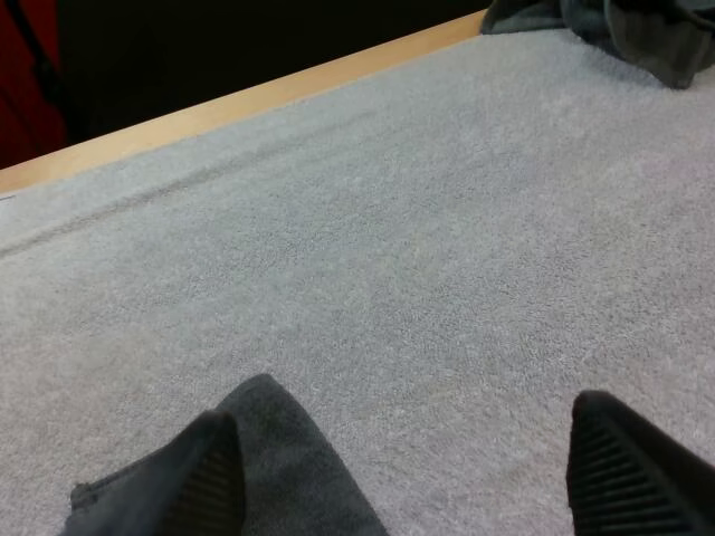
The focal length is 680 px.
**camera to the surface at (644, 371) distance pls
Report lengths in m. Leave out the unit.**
0.357

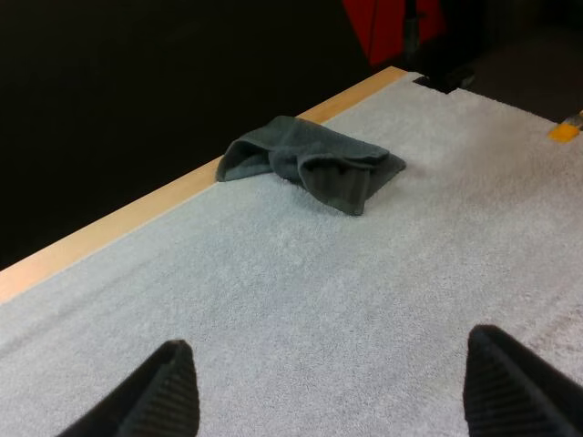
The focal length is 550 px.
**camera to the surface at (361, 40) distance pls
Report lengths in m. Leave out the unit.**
1.343

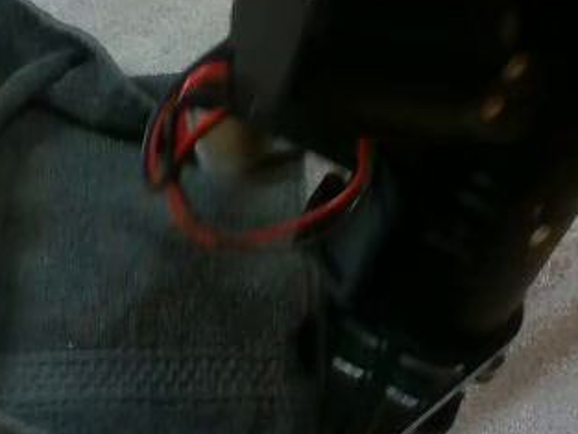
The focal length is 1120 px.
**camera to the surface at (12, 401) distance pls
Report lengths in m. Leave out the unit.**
0.418

